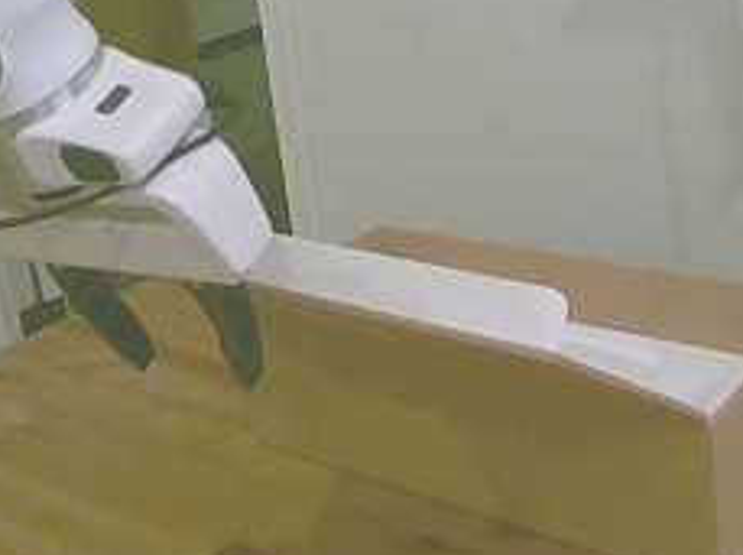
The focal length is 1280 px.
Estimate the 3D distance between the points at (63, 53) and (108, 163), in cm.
6.0
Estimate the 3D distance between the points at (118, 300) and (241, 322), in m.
0.095
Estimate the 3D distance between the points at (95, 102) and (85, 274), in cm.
15.4
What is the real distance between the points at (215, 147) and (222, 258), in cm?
5.6
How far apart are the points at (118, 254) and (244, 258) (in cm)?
8.7
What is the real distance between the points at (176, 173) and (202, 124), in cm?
3.5
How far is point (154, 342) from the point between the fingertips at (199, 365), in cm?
4.1
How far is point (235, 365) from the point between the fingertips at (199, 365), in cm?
5.1
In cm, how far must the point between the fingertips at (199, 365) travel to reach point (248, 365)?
5.2
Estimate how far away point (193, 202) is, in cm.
62.8
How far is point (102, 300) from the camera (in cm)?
76.2
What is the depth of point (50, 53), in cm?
62.5
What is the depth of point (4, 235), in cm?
74.5
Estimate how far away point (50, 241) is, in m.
0.725
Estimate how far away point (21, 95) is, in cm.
62.1
